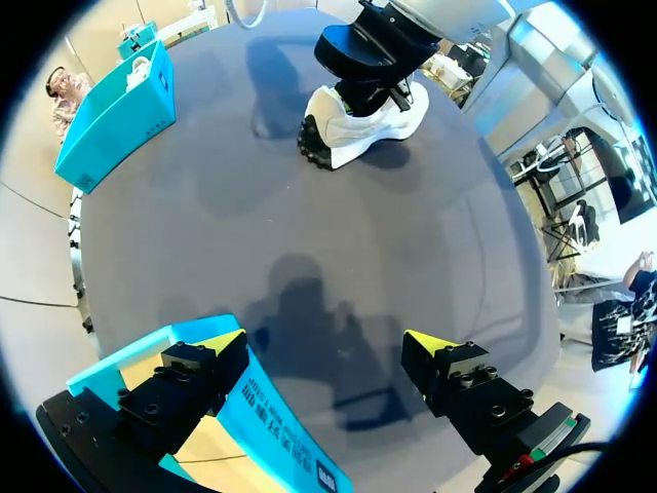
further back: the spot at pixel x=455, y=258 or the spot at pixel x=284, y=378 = the spot at pixel x=455, y=258
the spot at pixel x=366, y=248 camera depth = 29.7 centimeters
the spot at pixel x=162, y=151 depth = 29.9 centimeters
